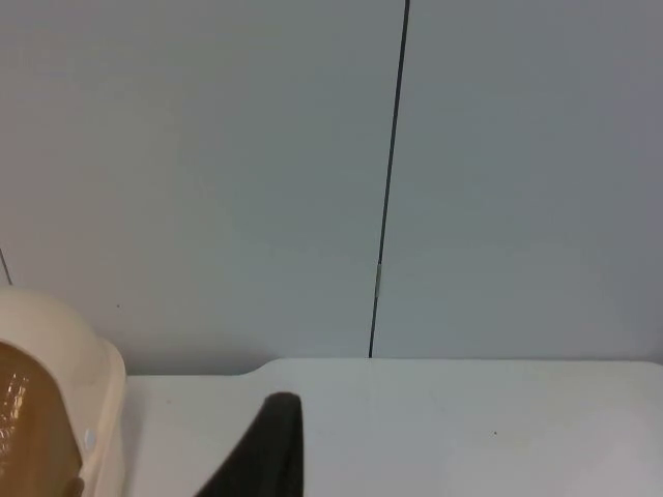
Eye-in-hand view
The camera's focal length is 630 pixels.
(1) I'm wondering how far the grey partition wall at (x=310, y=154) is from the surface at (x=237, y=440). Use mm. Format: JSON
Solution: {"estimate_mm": 308}
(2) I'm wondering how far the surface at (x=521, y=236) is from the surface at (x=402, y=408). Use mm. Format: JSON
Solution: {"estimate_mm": 230}
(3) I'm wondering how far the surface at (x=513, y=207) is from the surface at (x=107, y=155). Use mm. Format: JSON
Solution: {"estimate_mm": 394}
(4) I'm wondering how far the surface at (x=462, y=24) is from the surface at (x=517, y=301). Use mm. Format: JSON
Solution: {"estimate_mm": 328}
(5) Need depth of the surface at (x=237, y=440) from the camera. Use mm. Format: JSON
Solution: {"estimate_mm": 665}
